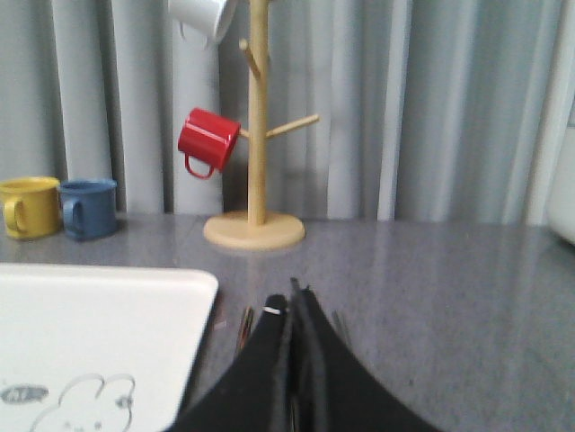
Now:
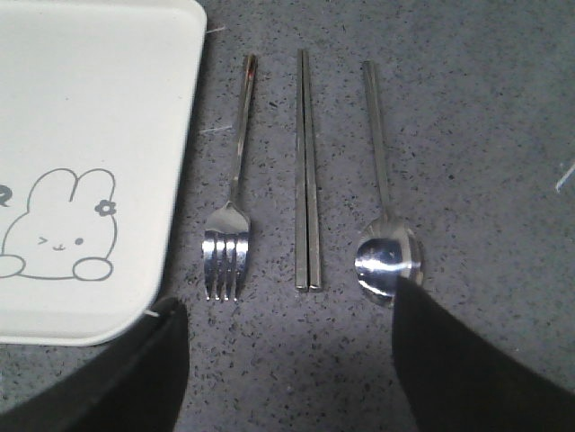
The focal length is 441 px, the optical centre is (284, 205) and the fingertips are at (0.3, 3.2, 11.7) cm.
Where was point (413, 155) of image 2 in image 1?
[378, 368]
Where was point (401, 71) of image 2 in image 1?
[362, 317]
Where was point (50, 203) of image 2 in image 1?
[79, 401]
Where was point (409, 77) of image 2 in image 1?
[368, 321]
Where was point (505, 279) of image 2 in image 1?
out of view
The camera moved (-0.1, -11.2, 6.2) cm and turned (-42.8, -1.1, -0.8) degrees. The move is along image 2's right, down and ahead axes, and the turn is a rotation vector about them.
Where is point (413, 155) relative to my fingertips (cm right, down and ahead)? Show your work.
Same point in image 1: (378, 368)
Lens distortion: small
Without the rotation = (378, 368) rotated by (42.8, 1.1, 0.8) degrees = (389, 24)
Parallax in y = 24 - 155 = -131 px
Pixels from centre = 24 - 205 = -181 px
Depth = (focal length * move down - pixels from centre * move ahead) / parallax = (441 * (-11.2) - (-181) * 6.2) / (-131) = (-4939.2 - (-1122.2)) / (-131) = -3817 / (-131) = 29.1 cm
Right of the camera = (x - centre x) * depth / focal length = (413 - 284) * 29.1 / 441 = 8.5 cm
Down from the camera = (y - centre y) * depth / focal length = (155 - 205) * 29.1 / 441 = -3.3 cm
Offset = (right, down, depth) - fingertips = (8.5, -3.3, 29.1) - (0.3, 3.2, 11.7) = (8.2, -6.5, 17.4) cm
Between the fingers? no
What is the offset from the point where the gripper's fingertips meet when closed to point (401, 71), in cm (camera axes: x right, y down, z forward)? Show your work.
Same point in image 1: (362, 317)
Lens distortion: small
Without the rotation = (362, 317) rotated by (42.8, 1.1, 0.8) degrees = (380, -34)
Parallax in y = -34 - 71 = -105 px
Pixels from centre = -34 - 205 = -239 px
Depth = (focal length * move down - pixels from centre * move ahead) / parallax = (441 * (-11.2) - (-239) * 6.2) / (-105) = (-4939.2 - (-1481.8)) / (-105) = -3457.4 / (-105) = 32.9 cm
Right of the camera: about 8.6 cm
Down from the camera: about -9.9 cm
Offset = (right, down, depth) - fingertips = (8.6, -9.9, 32.9) - (0.3, 3.2, 11.7) = (8.3, -13.1, 21.2) cm
Between the fingers? no
